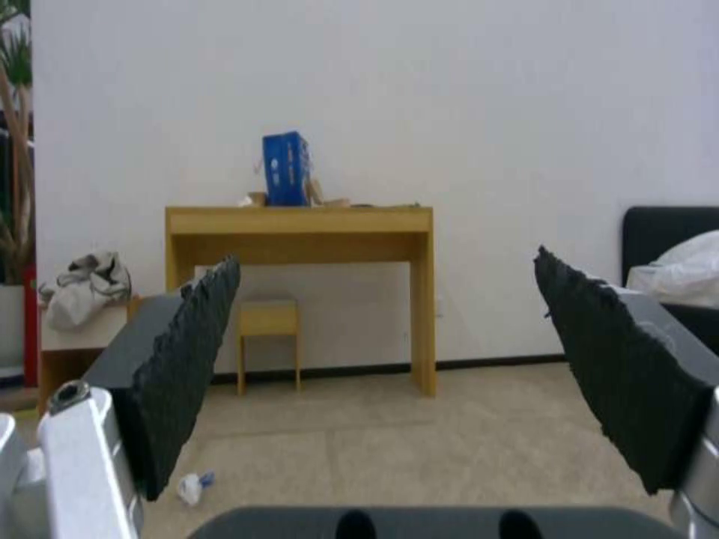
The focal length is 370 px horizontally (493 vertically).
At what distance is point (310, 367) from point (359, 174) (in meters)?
0.999

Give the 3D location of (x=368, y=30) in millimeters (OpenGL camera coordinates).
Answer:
(57, 1202, -2424)

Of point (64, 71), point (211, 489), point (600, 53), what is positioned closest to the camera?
point (211, 489)

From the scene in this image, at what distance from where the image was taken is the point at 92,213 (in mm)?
2215

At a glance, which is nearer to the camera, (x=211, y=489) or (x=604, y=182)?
(x=211, y=489)

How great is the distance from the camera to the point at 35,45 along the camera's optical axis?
219.1cm

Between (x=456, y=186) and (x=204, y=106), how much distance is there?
1.693 metres

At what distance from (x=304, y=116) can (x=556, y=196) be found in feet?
5.898

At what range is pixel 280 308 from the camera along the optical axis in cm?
209.5

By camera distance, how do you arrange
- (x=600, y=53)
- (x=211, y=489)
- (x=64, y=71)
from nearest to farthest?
(x=211, y=489), (x=64, y=71), (x=600, y=53)

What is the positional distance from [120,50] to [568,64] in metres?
2.976

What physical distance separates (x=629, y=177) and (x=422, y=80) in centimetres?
160.7

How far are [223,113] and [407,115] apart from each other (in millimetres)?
1198

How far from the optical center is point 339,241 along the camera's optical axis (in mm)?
2280

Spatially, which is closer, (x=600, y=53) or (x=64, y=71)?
(x=64, y=71)

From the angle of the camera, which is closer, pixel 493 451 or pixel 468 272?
pixel 493 451

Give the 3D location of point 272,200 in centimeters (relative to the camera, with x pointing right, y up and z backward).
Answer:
(-47.8, 28.7, -198.2)

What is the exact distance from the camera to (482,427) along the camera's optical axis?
5.366 feet

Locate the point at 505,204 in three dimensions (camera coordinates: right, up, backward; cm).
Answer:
(101.3, 34.3, -253.3)

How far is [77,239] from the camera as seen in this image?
2.203m

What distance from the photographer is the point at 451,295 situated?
8.147ft

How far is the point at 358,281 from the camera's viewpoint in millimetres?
2414

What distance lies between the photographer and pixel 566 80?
2.578 meters
